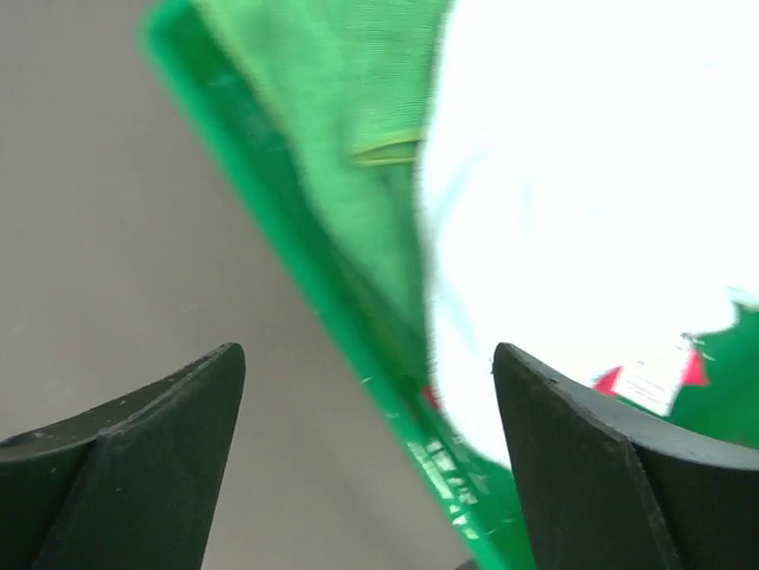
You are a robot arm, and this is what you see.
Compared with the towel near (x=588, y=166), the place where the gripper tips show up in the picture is lower.
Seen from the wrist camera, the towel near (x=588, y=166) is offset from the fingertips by 92 mm to the right.
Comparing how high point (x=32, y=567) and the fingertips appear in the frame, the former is lower.
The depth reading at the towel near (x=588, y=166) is 195 mm.
